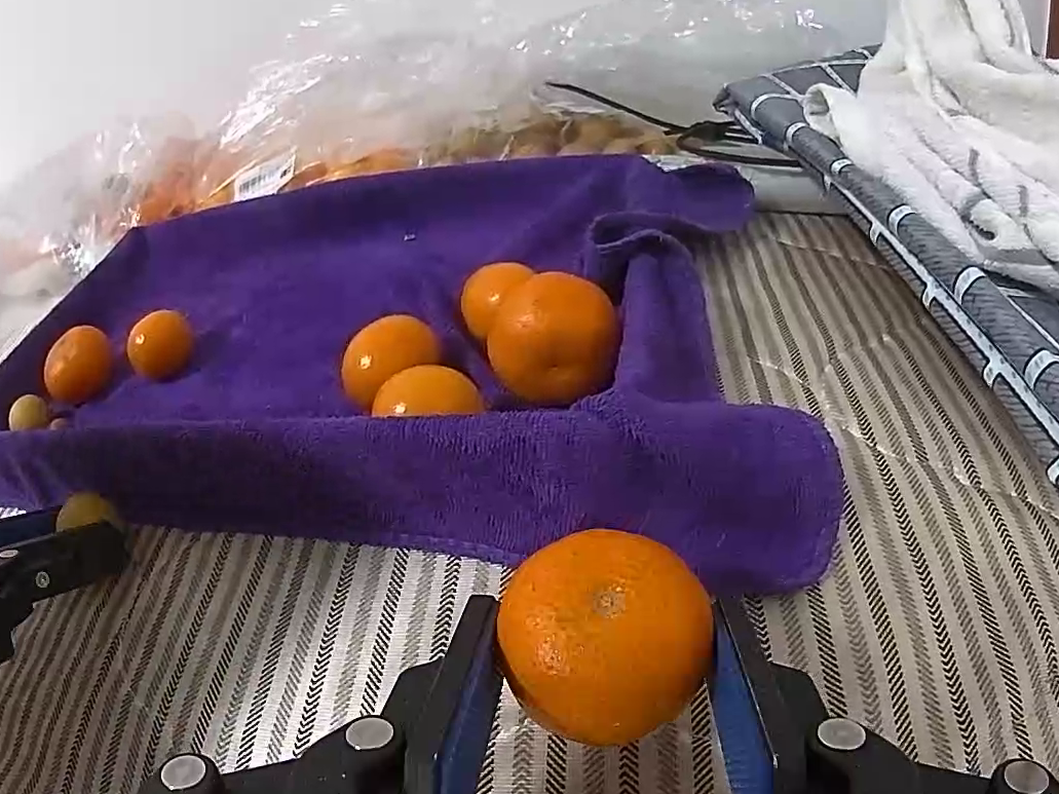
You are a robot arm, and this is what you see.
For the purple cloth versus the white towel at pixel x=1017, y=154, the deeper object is the white towel.
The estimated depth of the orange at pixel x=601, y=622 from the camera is 101 mm.
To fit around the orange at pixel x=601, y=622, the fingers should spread 37 mm.
